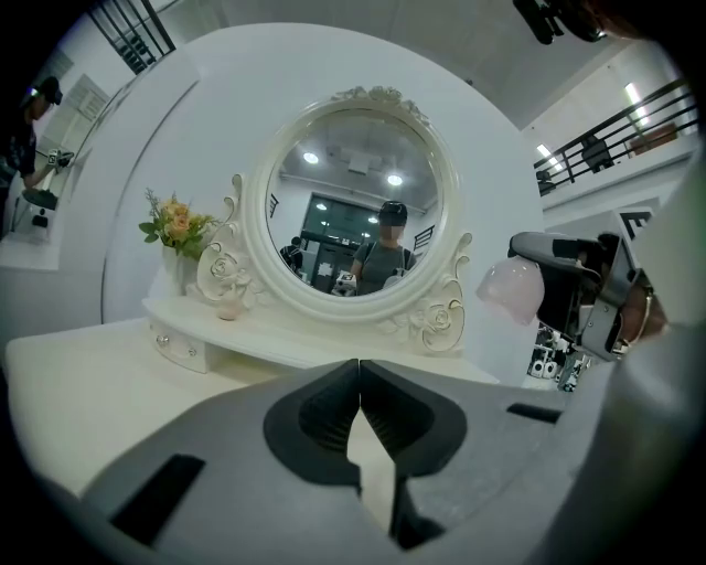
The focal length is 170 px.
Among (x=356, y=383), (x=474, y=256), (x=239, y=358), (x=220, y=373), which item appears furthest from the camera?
(x=474, y=256)

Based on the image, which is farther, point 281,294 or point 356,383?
point 281,294

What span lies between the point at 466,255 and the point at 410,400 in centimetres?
40.4

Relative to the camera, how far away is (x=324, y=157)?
39.0 centimetres

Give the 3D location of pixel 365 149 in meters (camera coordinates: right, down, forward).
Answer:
(0.031, -0.376, 0.403)

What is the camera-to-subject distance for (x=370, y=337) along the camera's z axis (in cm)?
35.0

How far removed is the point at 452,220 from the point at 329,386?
0.433m

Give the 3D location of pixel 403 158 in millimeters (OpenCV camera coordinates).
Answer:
(140, -354, 407)

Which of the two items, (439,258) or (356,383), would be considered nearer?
(356,383)

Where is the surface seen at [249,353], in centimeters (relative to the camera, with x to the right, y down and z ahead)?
(-15.4, 10.7, 21.0)

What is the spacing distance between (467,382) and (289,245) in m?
0.403

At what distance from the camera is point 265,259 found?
0.316 m

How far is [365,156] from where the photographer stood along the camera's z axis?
404 mm

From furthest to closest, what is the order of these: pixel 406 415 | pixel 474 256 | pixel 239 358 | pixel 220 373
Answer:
1. pixel 474 256
2. pixel 239 358
3. pixel 220 373
4. pixel 406 415

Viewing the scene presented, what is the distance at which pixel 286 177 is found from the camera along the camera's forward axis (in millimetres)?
375

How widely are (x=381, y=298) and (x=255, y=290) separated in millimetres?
267

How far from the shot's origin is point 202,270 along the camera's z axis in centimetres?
29.9

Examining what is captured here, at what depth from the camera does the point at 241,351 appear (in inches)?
8.13

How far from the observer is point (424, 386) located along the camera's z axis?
0.217ft

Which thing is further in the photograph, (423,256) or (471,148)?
(471,148)

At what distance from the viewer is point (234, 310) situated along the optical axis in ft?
0.960

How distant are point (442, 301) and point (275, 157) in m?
0.550

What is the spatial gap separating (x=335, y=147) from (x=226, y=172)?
0.298 meters
